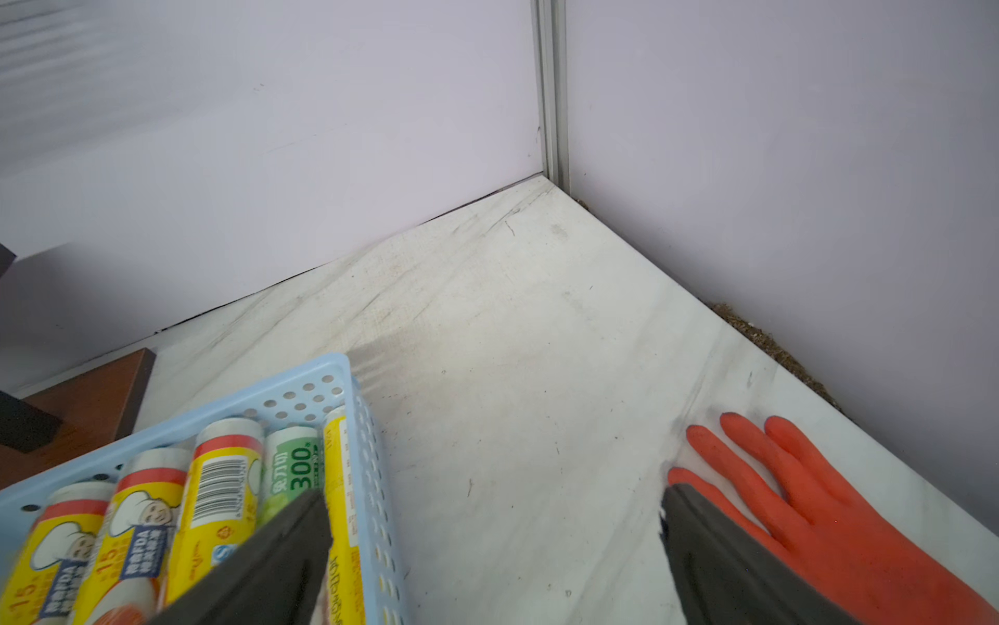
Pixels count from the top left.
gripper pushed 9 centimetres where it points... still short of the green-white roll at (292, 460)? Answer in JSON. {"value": true}
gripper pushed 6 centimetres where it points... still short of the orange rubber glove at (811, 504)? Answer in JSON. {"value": true}
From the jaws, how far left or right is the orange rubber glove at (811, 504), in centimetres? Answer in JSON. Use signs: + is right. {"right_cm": 19.7}
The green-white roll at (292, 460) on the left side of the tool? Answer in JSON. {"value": true}
